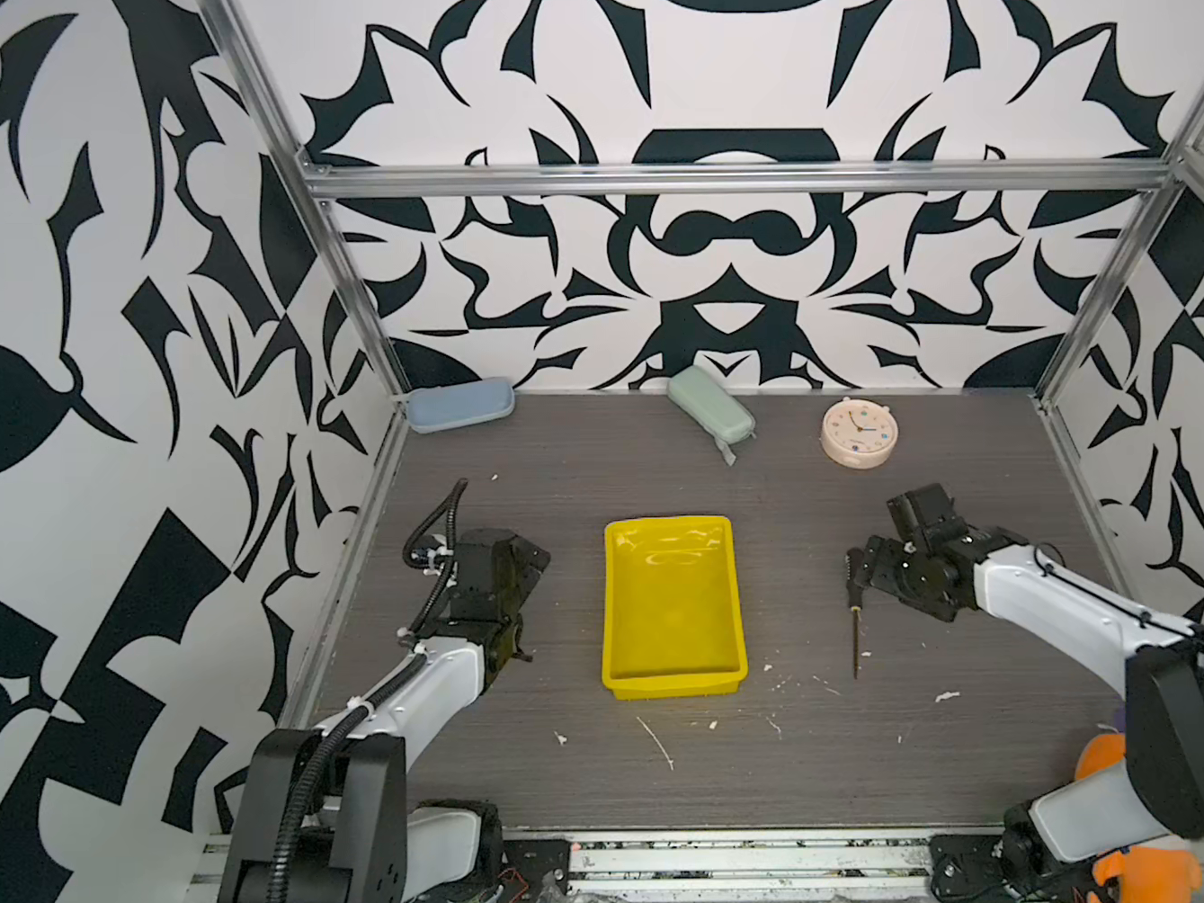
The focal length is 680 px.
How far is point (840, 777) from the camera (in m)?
0.826
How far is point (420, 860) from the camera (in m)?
0.549
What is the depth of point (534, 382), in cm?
126.6
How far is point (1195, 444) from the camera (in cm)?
92.1
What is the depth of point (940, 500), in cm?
73.4
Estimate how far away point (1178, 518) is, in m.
0.946
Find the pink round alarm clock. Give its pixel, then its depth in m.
(858, 433), 1.142 m
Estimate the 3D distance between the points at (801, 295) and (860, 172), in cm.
21.9
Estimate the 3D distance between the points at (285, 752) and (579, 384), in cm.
89.9
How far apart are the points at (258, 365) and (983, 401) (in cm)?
114.6
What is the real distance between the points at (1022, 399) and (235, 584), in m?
1.265
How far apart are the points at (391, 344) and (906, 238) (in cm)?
88.3
